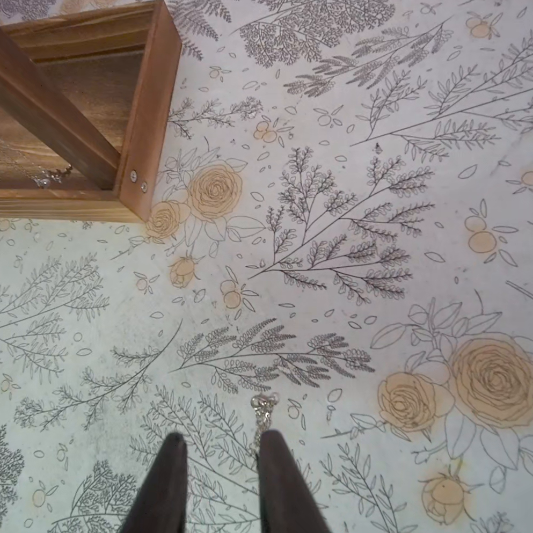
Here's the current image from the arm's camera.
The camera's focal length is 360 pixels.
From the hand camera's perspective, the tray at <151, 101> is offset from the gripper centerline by 2.4 inches up.
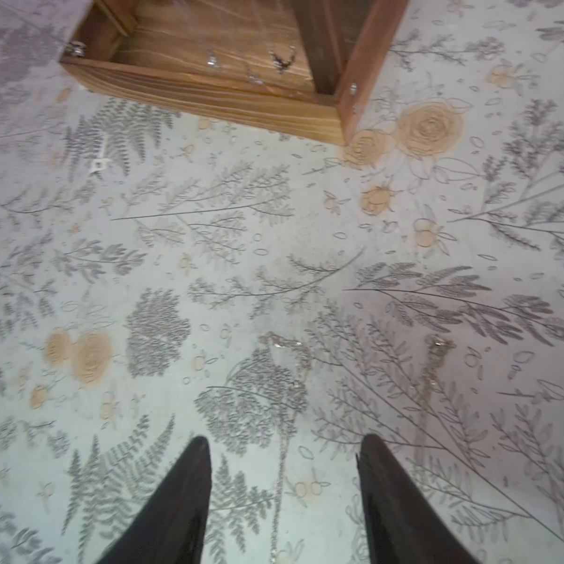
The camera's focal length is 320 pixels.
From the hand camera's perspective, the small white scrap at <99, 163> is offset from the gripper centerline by 1.8 inches up.
